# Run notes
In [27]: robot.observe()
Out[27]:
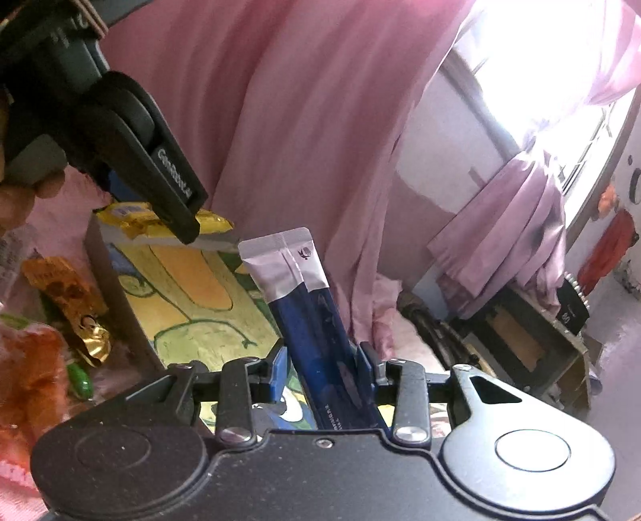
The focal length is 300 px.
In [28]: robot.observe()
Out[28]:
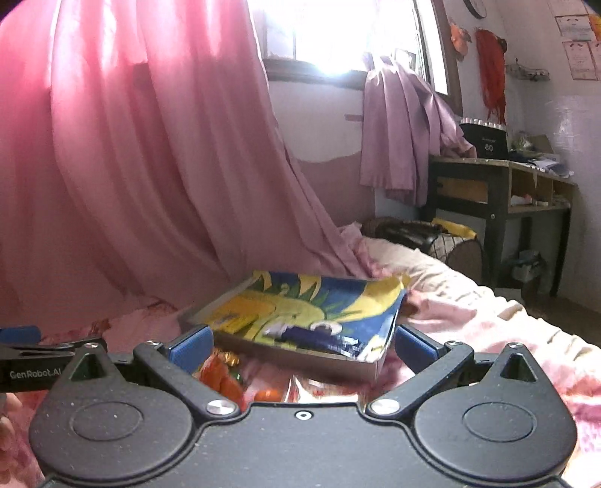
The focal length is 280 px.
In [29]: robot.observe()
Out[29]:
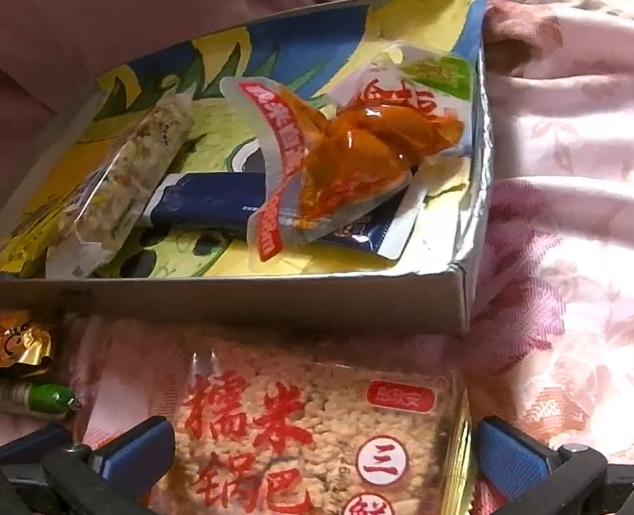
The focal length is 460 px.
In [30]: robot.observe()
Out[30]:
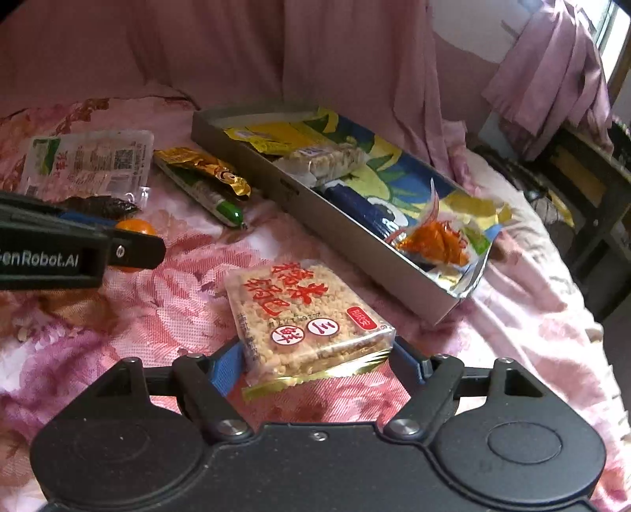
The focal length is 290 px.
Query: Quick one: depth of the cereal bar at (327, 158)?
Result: About 11.2 in
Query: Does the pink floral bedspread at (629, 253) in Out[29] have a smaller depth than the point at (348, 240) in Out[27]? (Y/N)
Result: Y
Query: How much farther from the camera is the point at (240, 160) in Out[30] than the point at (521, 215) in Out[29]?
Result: 3.2 in
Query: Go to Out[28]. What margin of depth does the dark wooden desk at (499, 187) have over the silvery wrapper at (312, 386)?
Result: About 12.9 in
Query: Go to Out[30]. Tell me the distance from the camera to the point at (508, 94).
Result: About 21.0 in
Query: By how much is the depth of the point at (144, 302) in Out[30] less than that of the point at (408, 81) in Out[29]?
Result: 1.2 in
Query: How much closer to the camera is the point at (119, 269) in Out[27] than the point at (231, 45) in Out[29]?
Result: 4.0 in
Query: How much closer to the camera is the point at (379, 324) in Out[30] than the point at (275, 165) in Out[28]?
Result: 19.5 in
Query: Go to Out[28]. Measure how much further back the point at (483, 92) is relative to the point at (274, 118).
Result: About 18.0 in
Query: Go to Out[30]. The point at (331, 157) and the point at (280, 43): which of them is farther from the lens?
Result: The point at (280, 43)
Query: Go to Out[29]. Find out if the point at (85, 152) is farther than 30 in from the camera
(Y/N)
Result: N
